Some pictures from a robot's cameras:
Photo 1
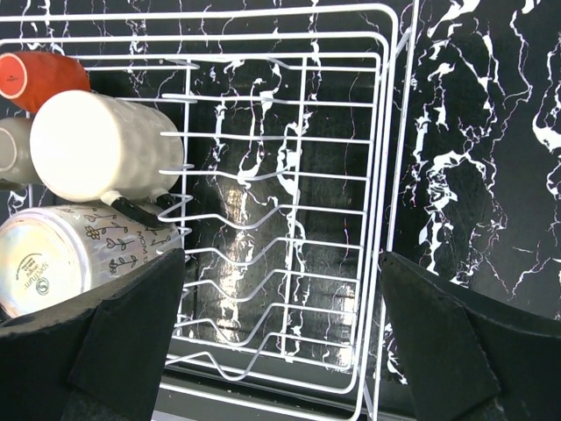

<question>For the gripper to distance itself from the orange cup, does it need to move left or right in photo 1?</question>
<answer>right</answer>
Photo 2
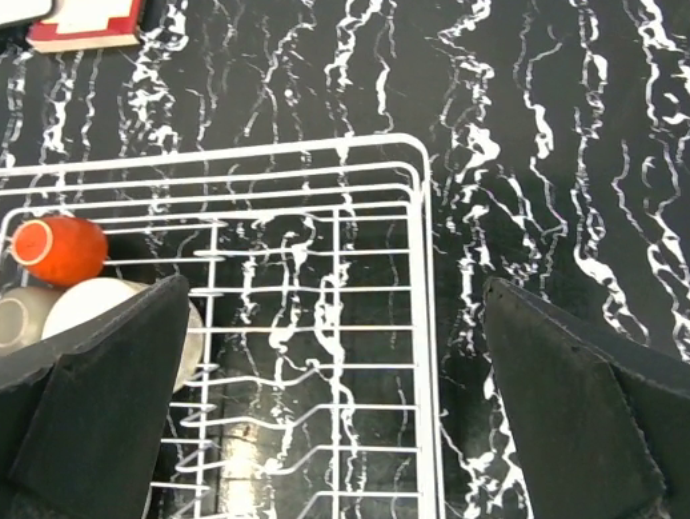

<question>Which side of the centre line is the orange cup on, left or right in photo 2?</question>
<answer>left</answer>
